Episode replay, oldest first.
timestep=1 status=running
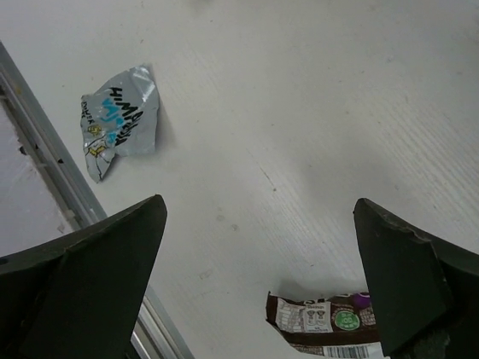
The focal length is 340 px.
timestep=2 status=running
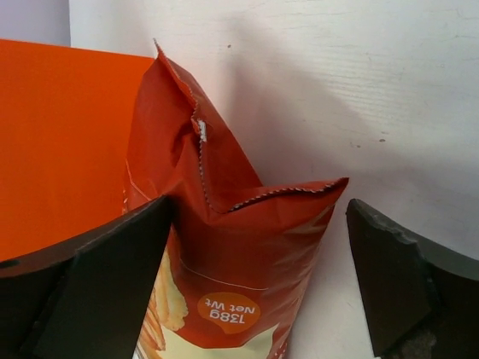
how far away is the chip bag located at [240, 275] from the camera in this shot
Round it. Approximately 14 cm
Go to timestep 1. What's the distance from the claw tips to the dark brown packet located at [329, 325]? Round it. Approximately 13 cm
